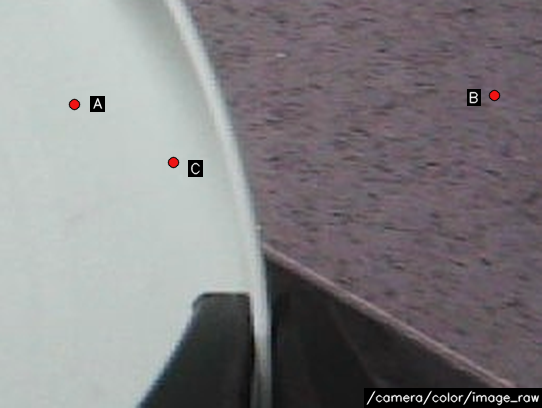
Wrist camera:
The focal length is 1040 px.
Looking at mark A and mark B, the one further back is mark B.
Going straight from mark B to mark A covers 261 millimetres.
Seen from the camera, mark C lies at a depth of 143 millimetres.
